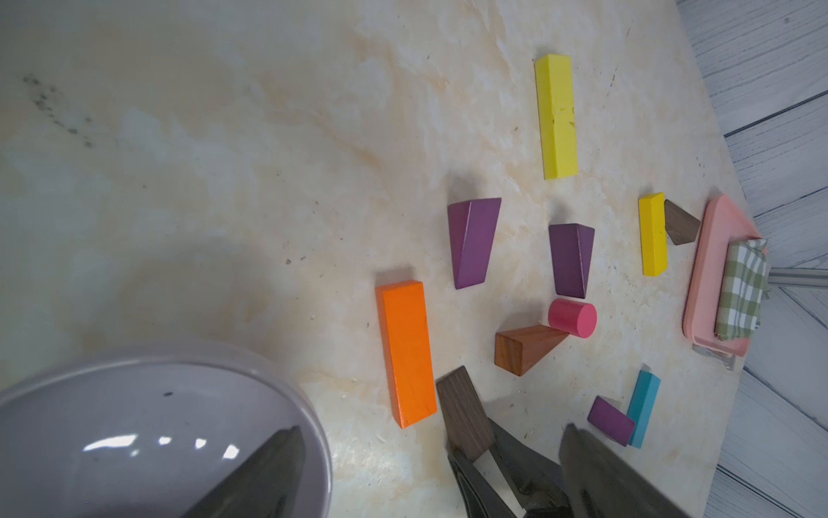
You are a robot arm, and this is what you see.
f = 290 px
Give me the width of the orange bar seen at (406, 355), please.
0.031 metres
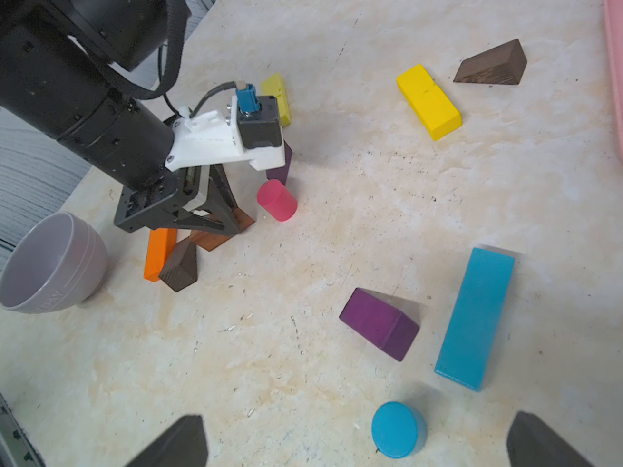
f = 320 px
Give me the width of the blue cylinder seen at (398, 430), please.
0.033 metres
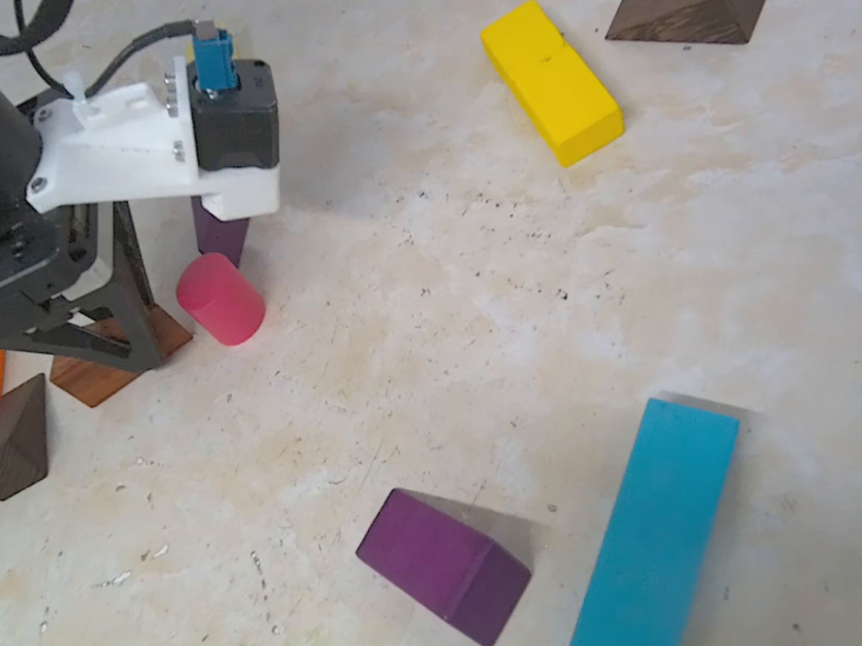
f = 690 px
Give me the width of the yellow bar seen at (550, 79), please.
0.033 metres
